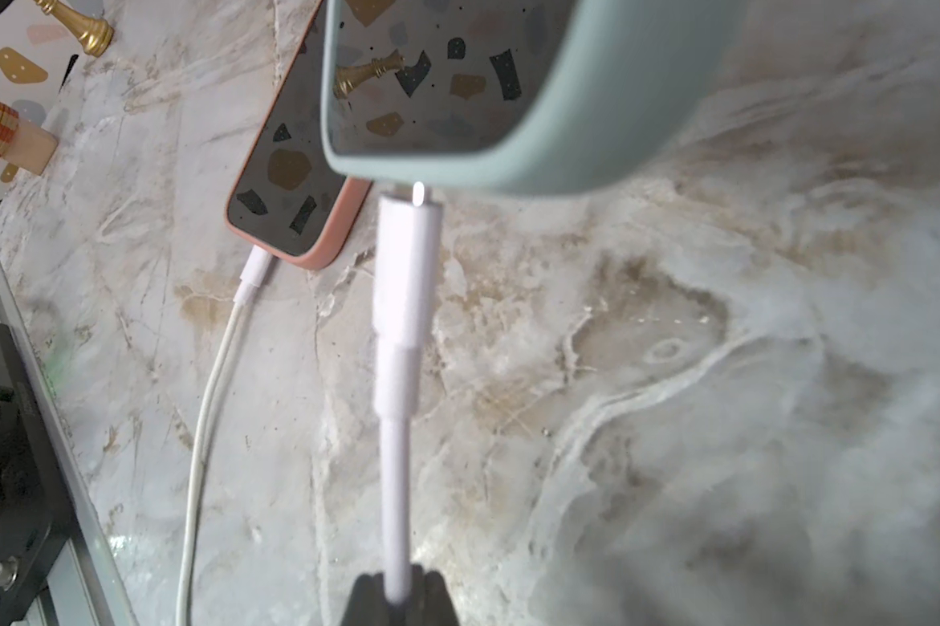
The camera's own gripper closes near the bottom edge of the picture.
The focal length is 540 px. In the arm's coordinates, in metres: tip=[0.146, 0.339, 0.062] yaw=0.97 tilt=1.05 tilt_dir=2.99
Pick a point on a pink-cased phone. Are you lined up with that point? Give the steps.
Pink-cased phone: pixel (293, 182)
Where the gripper would land, going straight down: (520, 593)
Error right in the picture ≈ -0.079 m
Error up in the picture ≈ 0.133 m
Picture right, in the arm's axes = (cos(yaw), sin(yaw)) = (cos(0.97), sin(0.97)) = (0.565, 0.825)
Picture up, in the arm's axes = (-sin(yaw), cos(yaw)) = (-0.825, 0.565)
Move = error right × picture right + error up × picture up = -0.079 × (0.565, 0.825) + 0.133 × (-0.825, 0.565) = (-0.154, 0.010) m
Goal = tip + move = (0.146, 0.339) + (-0.154, 0.010) = (-0.008, 0.349) m
Length of the move = √((-0.154)² + 0.010²) = 0.154 m
Lined up (within 0.02 m)? 0.154 ≥ 0.02, so no
